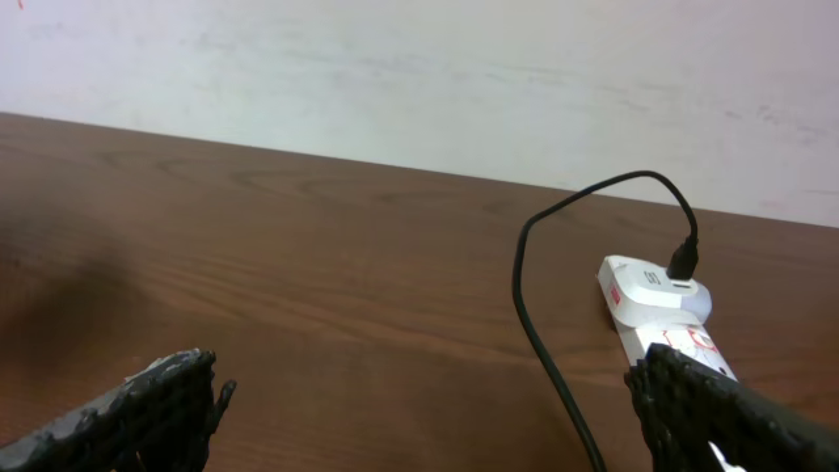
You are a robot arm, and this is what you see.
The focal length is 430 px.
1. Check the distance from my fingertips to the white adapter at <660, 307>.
11 in
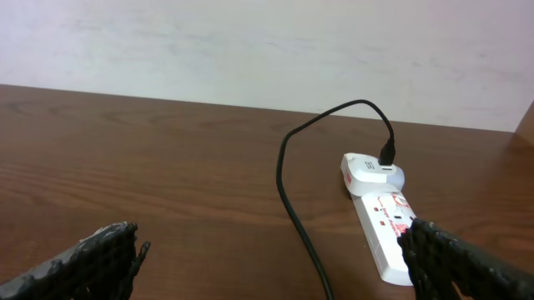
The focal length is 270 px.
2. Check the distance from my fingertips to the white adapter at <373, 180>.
11 in
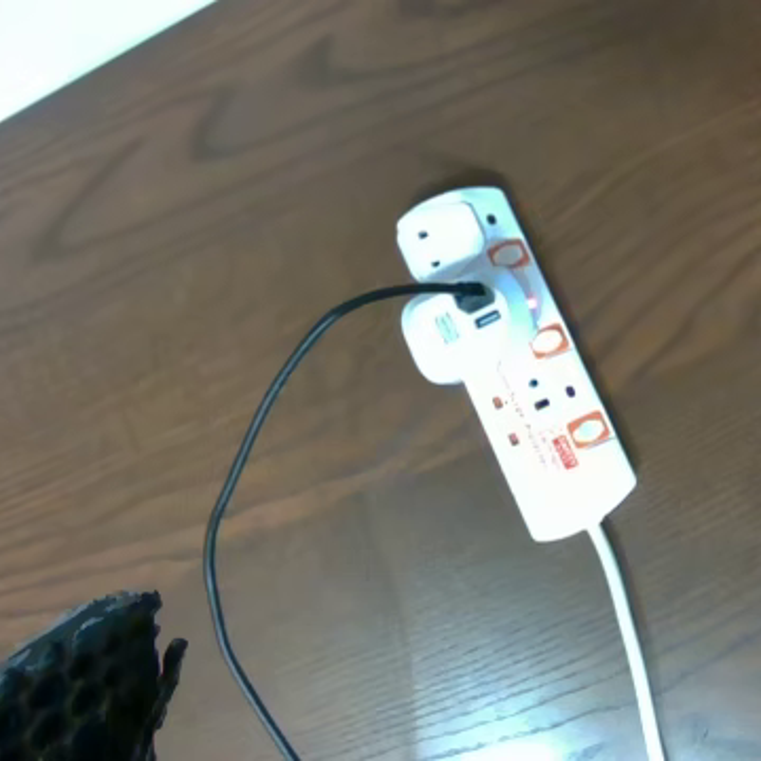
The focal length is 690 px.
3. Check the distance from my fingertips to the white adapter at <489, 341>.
11 in
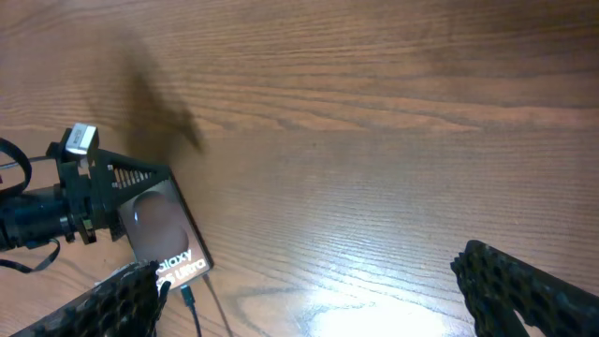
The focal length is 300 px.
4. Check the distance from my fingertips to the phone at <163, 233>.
14 in
